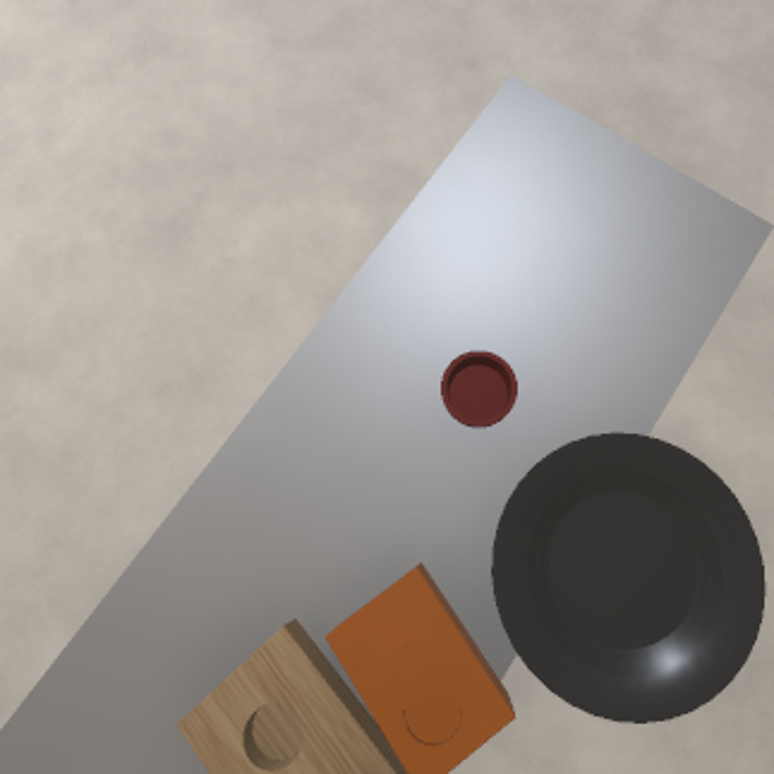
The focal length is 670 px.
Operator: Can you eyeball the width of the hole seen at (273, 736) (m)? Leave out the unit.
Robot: 0.031
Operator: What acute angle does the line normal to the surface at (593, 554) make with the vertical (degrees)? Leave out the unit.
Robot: 0
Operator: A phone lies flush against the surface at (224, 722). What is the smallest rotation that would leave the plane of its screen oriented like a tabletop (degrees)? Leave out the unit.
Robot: 0
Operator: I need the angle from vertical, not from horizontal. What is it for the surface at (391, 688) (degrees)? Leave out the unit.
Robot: 89
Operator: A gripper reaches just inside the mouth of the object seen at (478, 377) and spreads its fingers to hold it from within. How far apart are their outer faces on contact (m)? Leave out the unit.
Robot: 0.039
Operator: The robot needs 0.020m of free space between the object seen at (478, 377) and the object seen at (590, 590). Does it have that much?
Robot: yep
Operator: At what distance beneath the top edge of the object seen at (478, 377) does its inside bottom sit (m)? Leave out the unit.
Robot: 0.018
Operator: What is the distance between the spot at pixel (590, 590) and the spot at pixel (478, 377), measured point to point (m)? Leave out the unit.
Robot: 0.140
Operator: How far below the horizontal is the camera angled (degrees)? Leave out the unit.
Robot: 77
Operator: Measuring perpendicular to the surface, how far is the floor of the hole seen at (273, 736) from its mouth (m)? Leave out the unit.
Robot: 0.017
